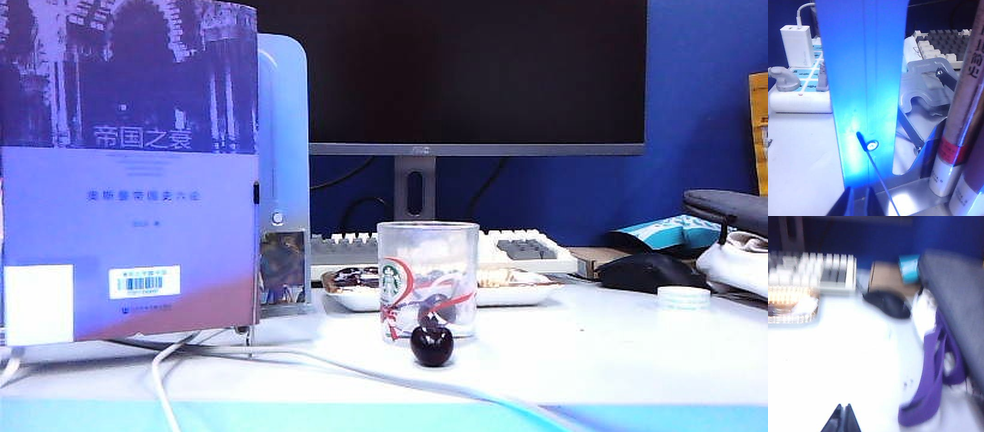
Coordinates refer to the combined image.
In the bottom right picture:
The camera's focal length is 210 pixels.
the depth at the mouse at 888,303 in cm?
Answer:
44.1
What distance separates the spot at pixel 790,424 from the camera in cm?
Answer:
22.6
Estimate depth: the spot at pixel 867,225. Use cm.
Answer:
59.6
